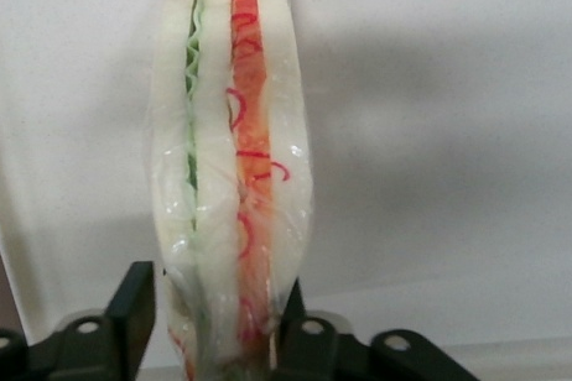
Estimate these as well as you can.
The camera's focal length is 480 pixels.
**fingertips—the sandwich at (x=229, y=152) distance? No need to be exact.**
Looks like 5 cm.

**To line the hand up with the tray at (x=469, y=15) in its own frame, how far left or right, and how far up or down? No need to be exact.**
Move 10 cm right and 9 cm up.

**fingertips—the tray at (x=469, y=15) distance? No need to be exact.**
Looks like 15 cm.

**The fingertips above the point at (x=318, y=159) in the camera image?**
No.

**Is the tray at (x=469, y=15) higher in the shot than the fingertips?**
Yes.

